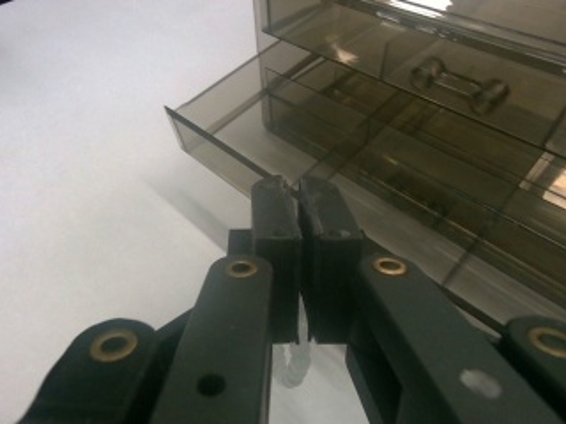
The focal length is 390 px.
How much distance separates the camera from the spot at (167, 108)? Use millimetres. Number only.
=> 188
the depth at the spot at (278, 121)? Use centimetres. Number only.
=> 25
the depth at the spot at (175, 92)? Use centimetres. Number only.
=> 30
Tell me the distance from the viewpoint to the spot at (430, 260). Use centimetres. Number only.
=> 20
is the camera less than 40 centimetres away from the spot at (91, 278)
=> yes
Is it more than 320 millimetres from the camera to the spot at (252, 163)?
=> no
